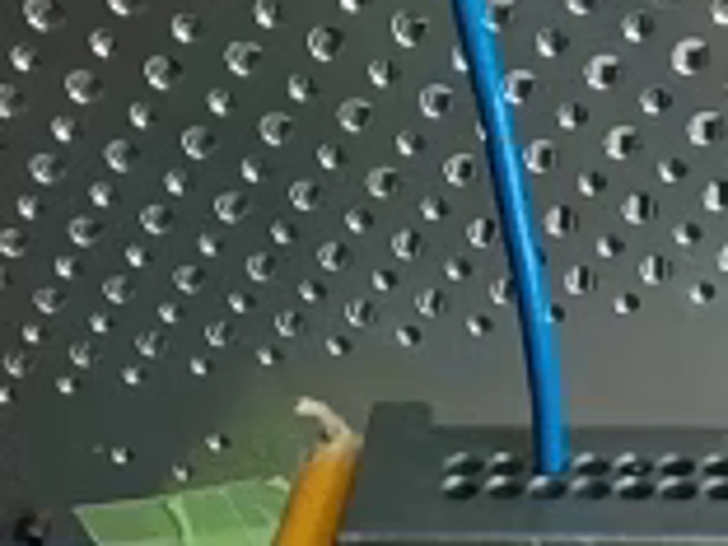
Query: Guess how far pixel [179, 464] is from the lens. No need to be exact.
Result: About 17 inches.
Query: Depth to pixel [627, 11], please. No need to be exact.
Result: About 12 inches.
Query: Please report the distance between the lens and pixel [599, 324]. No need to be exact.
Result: About 14 inches.
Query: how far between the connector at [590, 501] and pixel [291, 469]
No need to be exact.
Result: About 12 inches.
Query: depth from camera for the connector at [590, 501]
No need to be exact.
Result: About 4 inches.
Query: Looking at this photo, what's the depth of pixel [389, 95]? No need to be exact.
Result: About 13 inches.
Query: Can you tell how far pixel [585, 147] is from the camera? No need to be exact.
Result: About 13 inches.
